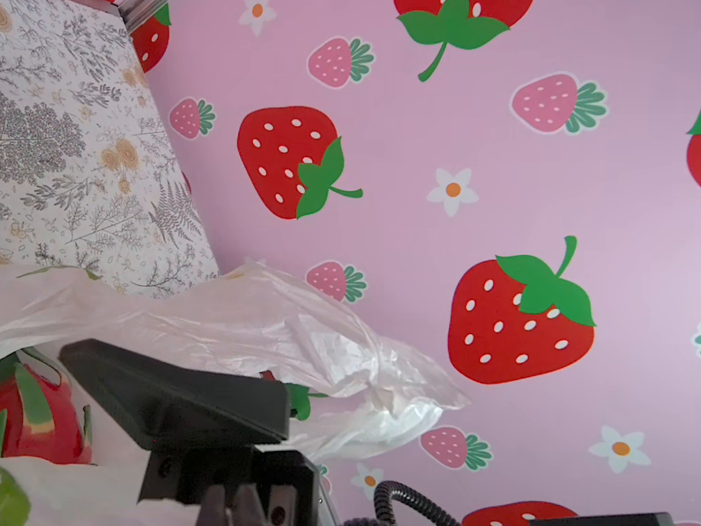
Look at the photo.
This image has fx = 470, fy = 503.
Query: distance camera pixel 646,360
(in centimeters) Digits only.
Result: 69.8
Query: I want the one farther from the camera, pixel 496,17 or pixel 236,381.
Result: pixel 496,17
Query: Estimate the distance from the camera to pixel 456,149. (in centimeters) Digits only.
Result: 69.0
